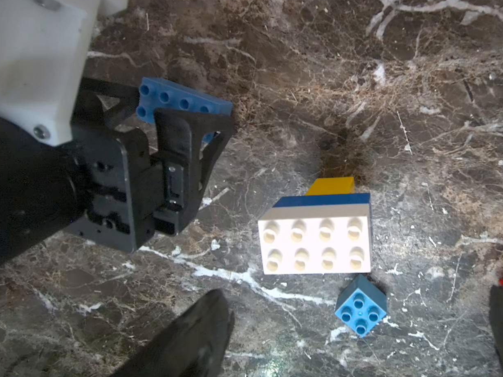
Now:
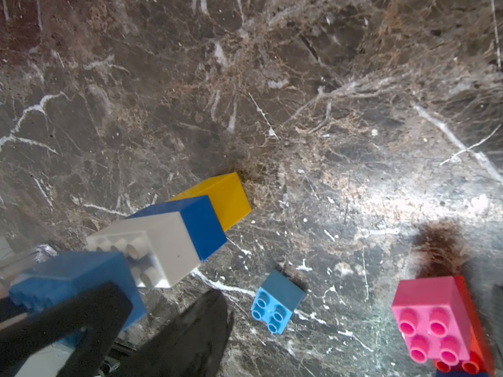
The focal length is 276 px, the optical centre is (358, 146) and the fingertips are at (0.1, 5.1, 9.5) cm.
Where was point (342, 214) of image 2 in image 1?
[451, 224]
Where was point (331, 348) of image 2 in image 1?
[394, 352]
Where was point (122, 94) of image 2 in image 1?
[231, 78]
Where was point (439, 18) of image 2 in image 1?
out of view
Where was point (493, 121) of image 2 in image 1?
out of view
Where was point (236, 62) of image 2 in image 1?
[395, 84]
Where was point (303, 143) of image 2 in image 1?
[435, 162]
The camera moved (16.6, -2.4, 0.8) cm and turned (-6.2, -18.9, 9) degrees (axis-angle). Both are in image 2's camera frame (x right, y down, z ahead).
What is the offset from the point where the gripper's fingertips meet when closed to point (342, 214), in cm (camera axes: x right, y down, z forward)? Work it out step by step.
Match in image 1: (451, 224)
Lens distortion: small
Corrected for the turn = (451, 224) rotated by (6.2, 18.9, -9) degrees = (577, 179)
Parallax in x = 577 - 342 = 235 px
Pixels from centre = 577 - 358 = 219 px
Depth = (focal length * move right - pixels from centre * move ahead) / parallax = (276 * 16.6 - 219 * 0.8) / 235 = (4581.6 - 175.2) / 235 = 4406.4 / 235 = 18.8 cm
Right of the camera ≈ -1.1 cm
Down from the camera ≈ 4.3 cm
Offset = (right, down, depth) - fingertips = (-1.1, 4.3, 18.8) - (0.1, 5.1, 9.5) = (-1.2, -0.8, 9.3) cm
Would closing now pinch that exact spot? no
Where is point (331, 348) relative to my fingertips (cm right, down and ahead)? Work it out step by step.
Match in image 1: (394, 352)
Lens distortion: small
Corrected for the turn = (394, 352) rotated by (6.2, 18.9, -9) degrees = (520, 314)
Parallax in x = 520 - 331 = 189 px
Pixels from centre = 520 - 358 = 162 px
Depth = (focal length * move right - pixels from centre * move ahead) / parallax = (276 * 16.6 - 162 * 0.8) / 189 = (4581.6 - 129.6) / 189 = 4452 / 189 = 23.6 cm
Right of the camera ≈ -2.4 cm
Down from the camera ≈ 16.2 cm
Offset = (right, down, depth) - fingertips = (-2.4, 16.2, 23.6) - (0.1, 5.1, 9.5) = (-2.5, 11.1, 14.1) cm
Would closing now pinch that exact spot? no
